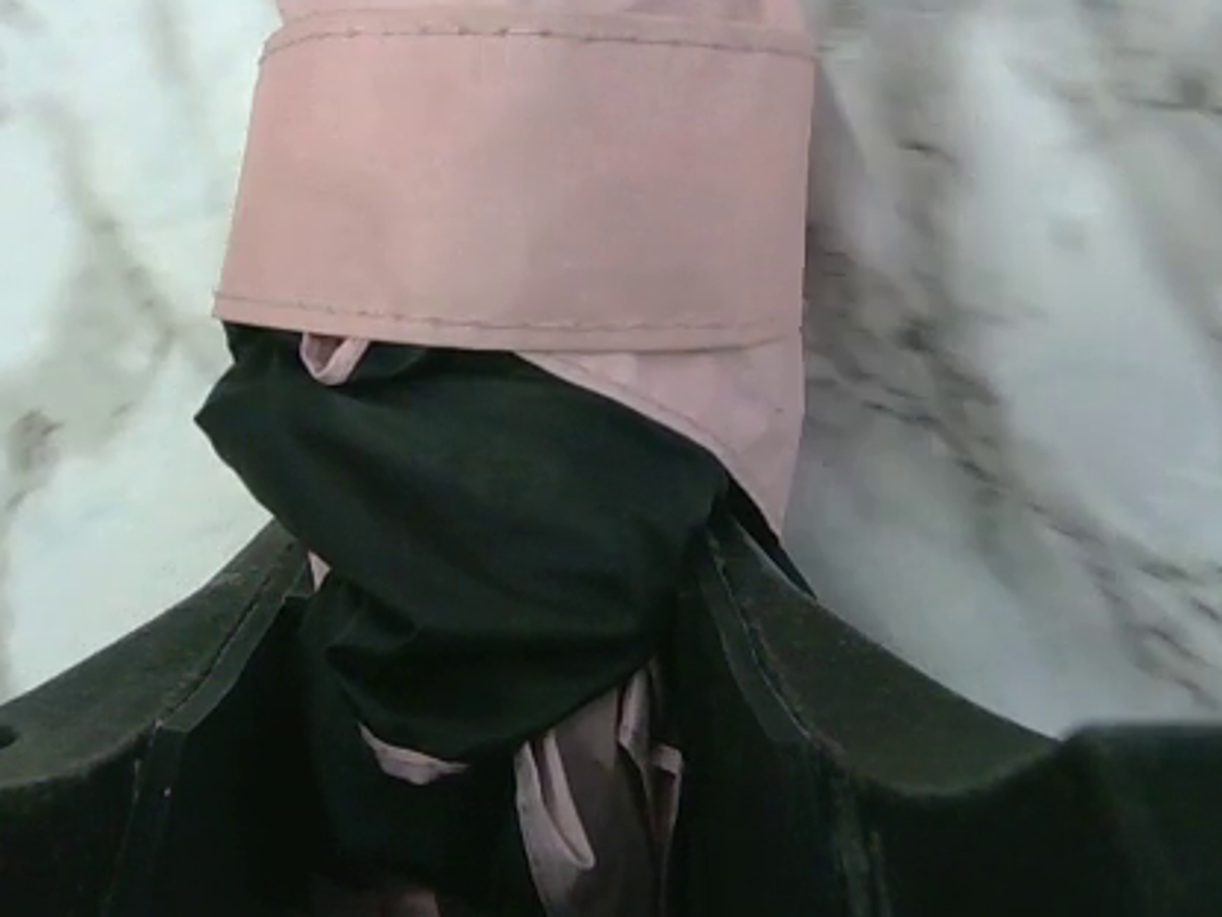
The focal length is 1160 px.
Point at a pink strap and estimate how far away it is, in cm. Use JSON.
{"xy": [471, 177], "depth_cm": 10.3}
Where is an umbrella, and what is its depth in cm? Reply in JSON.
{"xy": [509, 301], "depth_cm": 10.4}
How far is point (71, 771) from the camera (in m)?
0.062
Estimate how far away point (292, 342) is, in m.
0.111
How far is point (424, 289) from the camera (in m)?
0.104
